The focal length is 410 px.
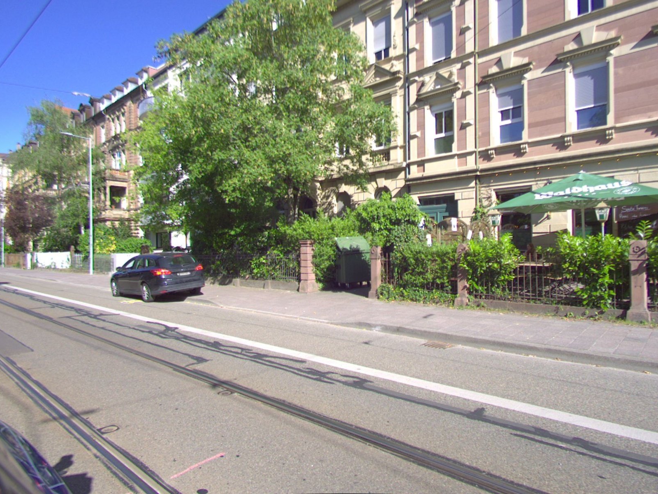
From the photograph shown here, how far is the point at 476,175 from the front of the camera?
15141mm

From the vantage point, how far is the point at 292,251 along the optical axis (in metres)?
14.4

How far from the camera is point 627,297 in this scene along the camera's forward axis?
7.60 meters

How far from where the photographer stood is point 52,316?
10.8m

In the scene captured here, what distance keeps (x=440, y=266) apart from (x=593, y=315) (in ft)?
11.3

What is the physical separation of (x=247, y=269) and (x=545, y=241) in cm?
1092

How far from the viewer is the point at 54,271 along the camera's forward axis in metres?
33.9

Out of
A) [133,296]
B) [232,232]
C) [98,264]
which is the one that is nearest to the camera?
[133,296]

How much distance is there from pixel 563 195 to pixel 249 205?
1069 centimetres

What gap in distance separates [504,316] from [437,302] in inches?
71.6

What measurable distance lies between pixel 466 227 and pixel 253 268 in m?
7.77

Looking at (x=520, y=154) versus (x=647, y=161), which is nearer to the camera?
(x=647, y=161)

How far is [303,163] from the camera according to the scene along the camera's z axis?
12.4m

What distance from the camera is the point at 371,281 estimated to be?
1400cm

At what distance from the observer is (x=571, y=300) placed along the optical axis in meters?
8.60

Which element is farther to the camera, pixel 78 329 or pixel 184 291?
pixel 184 291

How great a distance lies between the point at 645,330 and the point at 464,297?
359 cm

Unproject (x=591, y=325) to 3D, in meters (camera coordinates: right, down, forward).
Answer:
(4.83, 1.39, 7.32)

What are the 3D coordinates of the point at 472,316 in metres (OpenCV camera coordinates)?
(3.09, 1.45, 8.66)

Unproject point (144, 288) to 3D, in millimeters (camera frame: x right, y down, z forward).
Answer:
(-5662, 1244, 12918)

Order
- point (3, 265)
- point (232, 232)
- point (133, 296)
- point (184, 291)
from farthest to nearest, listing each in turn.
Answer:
point (3, 265)
point (232, 232)
point (133, 296)
point (184, 291)

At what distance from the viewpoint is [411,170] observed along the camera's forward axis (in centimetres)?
1741

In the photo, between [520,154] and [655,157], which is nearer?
[655,157]
